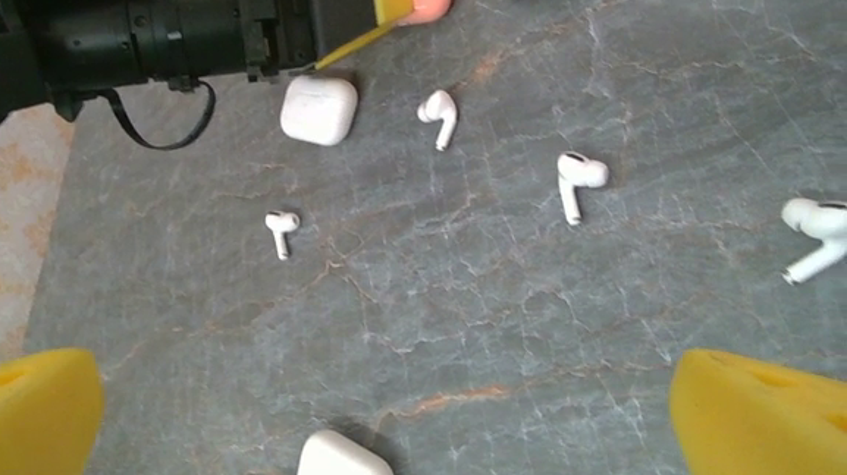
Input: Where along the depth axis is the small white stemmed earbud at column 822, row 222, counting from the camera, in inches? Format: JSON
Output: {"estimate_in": 7.8}
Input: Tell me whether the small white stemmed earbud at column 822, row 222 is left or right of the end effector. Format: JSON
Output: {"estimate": "right"}
